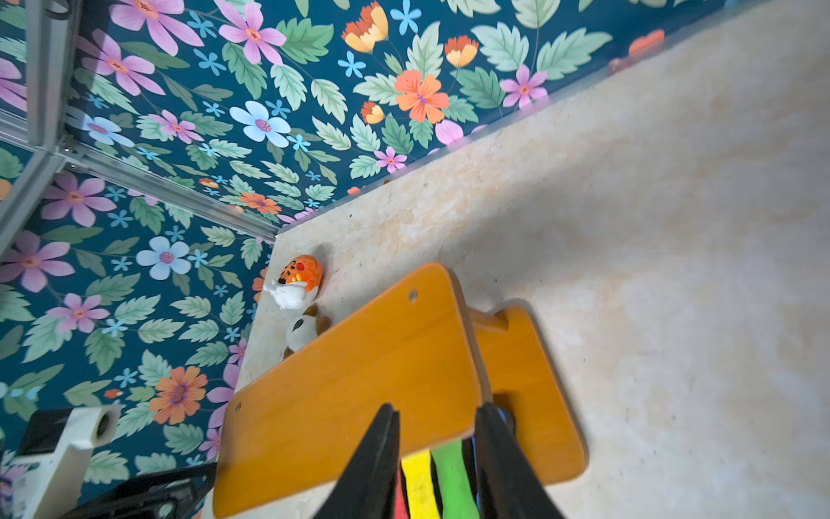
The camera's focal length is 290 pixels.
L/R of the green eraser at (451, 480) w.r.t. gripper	Right.
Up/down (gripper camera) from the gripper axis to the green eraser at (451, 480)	Down.
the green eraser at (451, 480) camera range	25.5 cm.
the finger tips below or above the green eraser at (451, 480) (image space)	Above.
